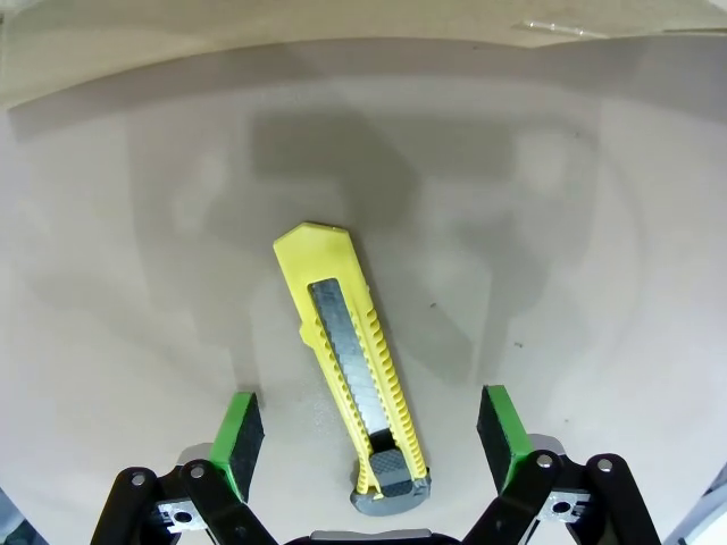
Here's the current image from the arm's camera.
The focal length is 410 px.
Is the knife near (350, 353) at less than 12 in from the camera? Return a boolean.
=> true
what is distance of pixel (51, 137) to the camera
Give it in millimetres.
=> about 104 mm
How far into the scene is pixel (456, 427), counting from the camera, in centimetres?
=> about 16.6 cm
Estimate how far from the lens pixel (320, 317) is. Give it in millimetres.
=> about 132 mm
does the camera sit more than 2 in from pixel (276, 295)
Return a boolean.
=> true
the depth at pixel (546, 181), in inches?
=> about 4.8 in
